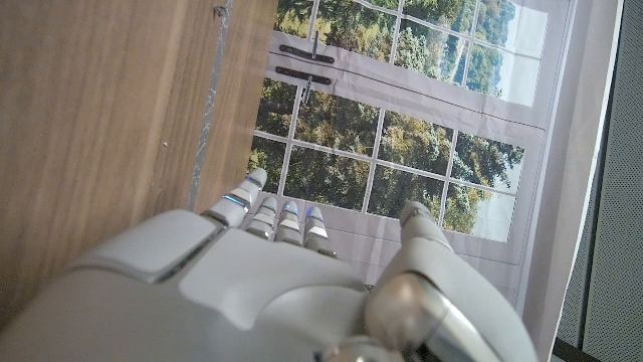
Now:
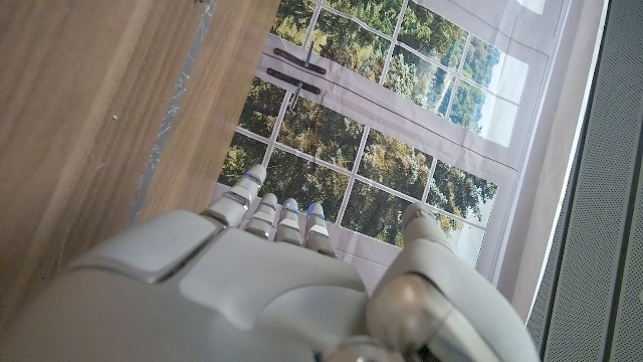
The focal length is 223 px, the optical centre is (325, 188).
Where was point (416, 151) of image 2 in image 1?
[435, 126]
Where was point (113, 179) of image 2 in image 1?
[168, 201]
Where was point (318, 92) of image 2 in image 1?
[329, 82]
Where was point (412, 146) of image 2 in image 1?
[430, 121]
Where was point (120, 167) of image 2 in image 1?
[172, 189]
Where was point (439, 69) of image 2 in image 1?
[450, 36]
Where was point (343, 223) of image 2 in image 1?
[369, 210]
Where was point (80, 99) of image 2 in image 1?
[140, 133]
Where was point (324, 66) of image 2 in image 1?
[331, 55]
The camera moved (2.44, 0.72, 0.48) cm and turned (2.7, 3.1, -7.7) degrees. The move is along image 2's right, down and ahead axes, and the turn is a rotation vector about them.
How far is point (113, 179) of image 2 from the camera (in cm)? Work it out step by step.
Match in image 1: (168, 201)
Lens distortion: small
Corrected for the turn = (168, 201) rotated by (-2.7, -3.1, 7.7) degrees = (148, 189)
Disparity in x = 148 - 113 = 35 px
Pixels from centre = 148 - 325 = -177 px
Depth = (focal length · move right - pixels from centre · move ahead) / disparity = (223 · 2.44 - (-177) · 0.48) / 35 = (544.12 - (-84.96)) / 35 = 629.08 / 35 = 18.0 cm
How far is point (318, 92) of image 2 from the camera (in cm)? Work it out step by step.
Match in image 1: (329, 82)
Lens distortion: small, but non-square pixels can throw off triangulation
Estimated depth ≈ 50.9 cm
